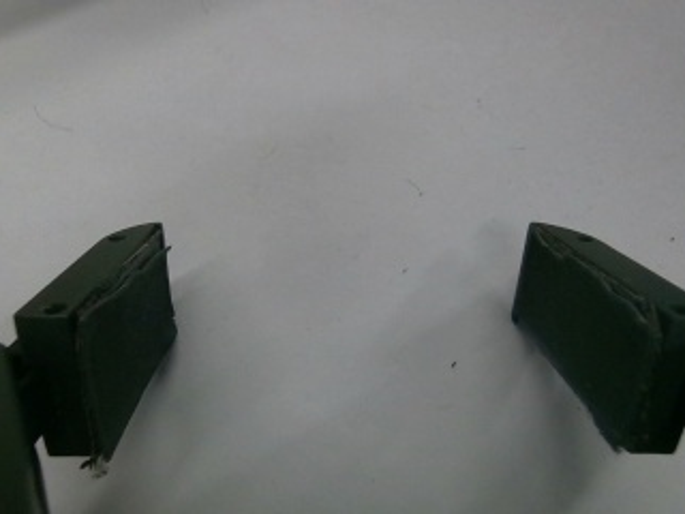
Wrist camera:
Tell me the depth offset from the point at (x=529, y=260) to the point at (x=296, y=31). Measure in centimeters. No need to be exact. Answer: roughly 6 centimeters
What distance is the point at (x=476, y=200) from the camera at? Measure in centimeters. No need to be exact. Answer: roughly 12 centimeters
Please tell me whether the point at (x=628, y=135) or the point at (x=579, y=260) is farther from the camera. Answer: the point at (x=628, y=135)
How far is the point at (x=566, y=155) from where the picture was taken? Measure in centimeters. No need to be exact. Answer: roughly 13 centimeters
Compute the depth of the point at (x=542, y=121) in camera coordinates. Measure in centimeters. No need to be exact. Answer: roughly 14 centimeters
